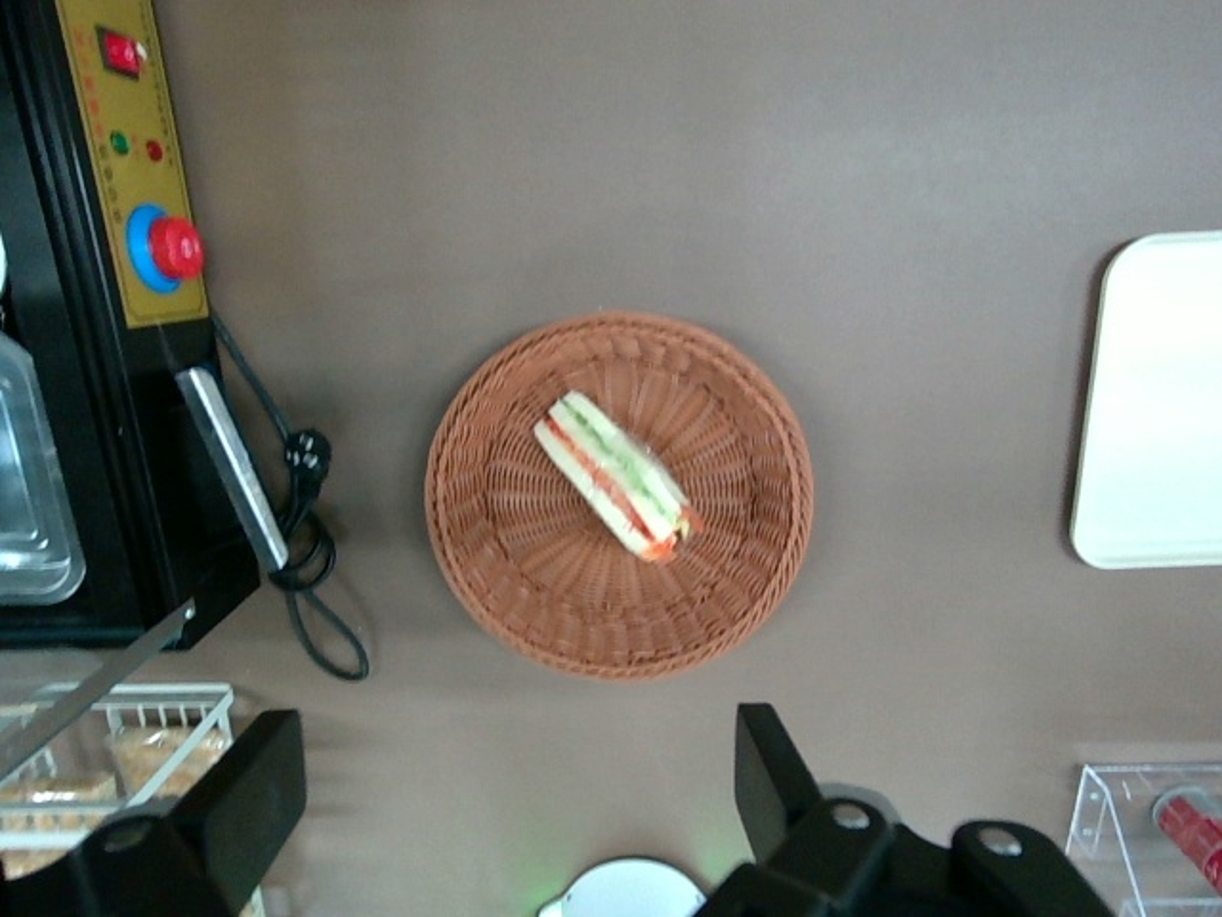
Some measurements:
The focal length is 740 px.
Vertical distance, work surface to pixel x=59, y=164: 136 millimeters.
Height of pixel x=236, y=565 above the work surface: 55 millimeters.
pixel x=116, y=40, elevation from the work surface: 69 millimeters.
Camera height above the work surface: 584 millimeters.
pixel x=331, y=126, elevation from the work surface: 0 millimeters.
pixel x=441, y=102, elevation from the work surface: 0 millimeters.
